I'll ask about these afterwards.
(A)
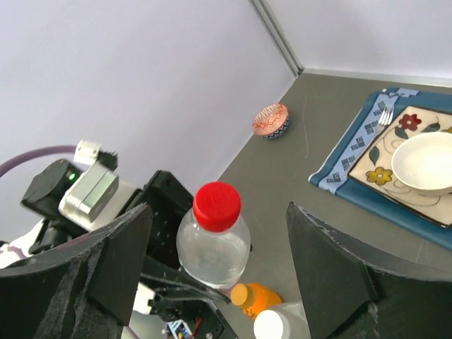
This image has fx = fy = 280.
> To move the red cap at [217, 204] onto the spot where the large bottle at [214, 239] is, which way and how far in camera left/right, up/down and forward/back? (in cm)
left: 0.4, down: 3.4, forward: 4.5
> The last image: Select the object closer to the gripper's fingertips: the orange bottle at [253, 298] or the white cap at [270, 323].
white cap
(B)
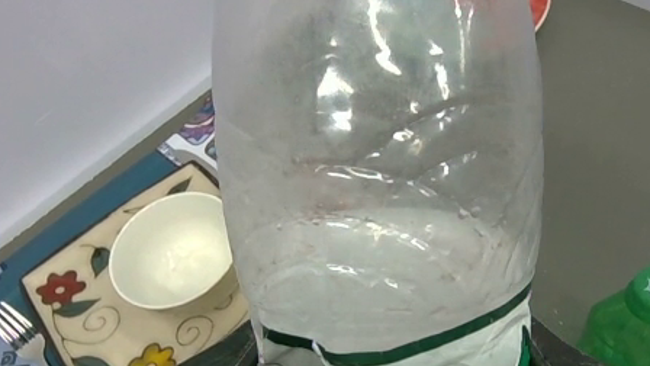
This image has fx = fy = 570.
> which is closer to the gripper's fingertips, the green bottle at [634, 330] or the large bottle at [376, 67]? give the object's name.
large bottle
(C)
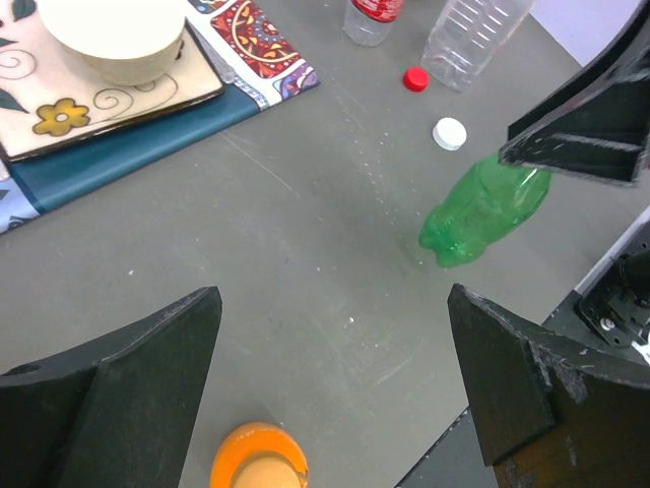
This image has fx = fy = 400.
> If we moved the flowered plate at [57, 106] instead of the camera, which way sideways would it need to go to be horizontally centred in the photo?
right
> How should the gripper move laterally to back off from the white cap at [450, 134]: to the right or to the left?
left
